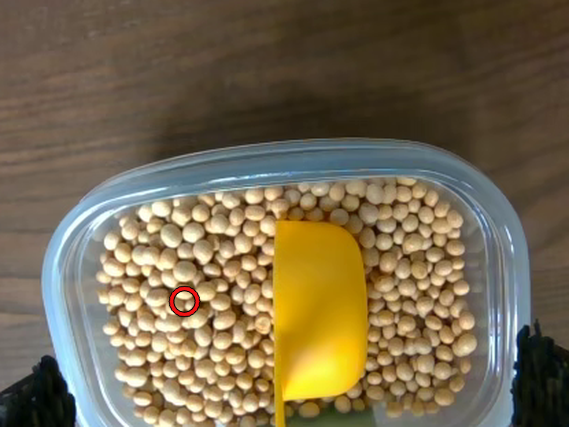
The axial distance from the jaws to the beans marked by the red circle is 2.6 inches.
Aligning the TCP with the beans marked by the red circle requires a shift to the left.
